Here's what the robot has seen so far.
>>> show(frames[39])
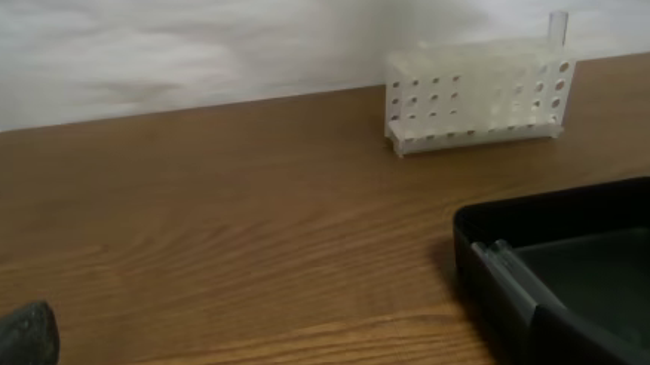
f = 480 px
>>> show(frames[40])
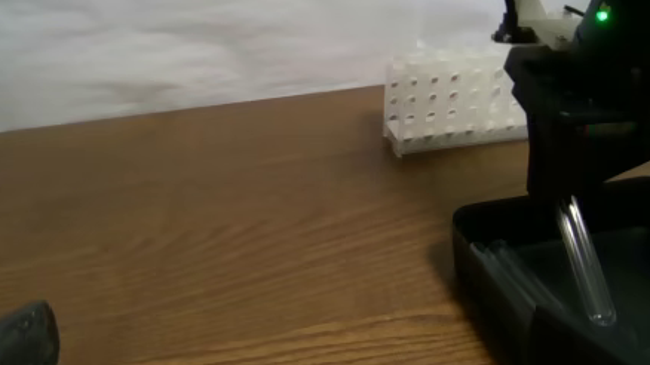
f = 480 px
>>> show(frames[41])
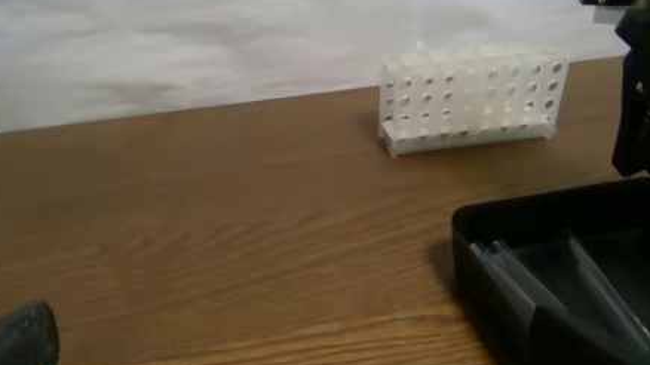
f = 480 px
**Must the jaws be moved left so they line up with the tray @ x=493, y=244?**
Nope

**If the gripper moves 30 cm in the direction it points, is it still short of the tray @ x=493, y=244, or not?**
Nope

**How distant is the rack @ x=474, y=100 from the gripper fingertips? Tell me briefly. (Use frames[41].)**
Estimated at 43.4 cm.

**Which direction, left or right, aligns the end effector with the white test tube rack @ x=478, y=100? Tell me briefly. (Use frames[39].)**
Hmm, right.

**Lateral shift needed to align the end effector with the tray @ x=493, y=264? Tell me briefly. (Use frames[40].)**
Close to 12.1 cm to the right.

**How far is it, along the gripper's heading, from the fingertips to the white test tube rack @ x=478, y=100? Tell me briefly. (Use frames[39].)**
That'd be 38.8 cm.

